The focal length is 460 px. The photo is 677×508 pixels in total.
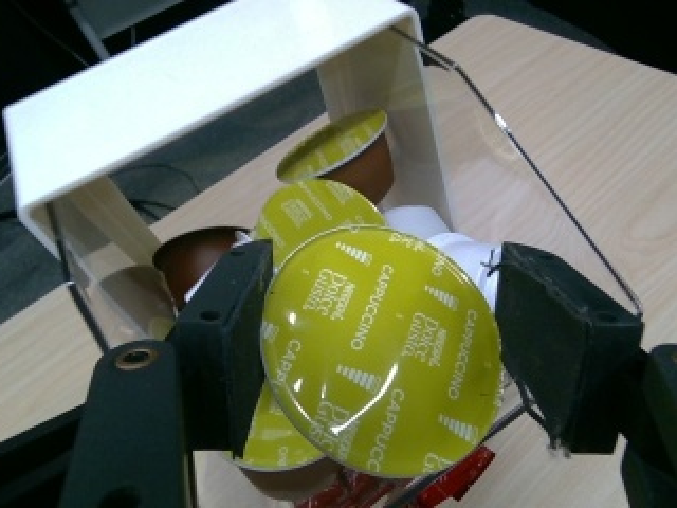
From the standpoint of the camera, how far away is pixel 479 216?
0.19 metres

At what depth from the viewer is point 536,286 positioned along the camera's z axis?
0.283 feet

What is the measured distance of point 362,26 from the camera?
152mm

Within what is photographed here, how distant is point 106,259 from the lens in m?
0.17

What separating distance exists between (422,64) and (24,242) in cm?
171.2

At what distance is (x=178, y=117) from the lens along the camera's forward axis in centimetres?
14.1

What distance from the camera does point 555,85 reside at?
1.628 ft

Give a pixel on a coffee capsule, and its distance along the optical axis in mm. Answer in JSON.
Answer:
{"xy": [381, 350], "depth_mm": 90}

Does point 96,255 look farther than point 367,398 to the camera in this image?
Yes

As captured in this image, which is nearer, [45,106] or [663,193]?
[45,106]

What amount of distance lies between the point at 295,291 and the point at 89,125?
0.331 ft

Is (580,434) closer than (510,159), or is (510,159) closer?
(580,434)

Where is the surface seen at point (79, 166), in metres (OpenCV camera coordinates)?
(-0.076, -0.026, 0.135)

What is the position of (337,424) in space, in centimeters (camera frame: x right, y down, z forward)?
(0.0, 3.1, 8.4)

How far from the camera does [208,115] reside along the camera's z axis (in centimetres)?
13.8

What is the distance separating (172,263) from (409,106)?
4.81 inches

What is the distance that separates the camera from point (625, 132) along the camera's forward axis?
0.44 meters

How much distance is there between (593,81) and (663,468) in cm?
53.0

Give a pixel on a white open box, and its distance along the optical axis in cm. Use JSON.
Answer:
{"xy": [208, 73], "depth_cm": 15.3}
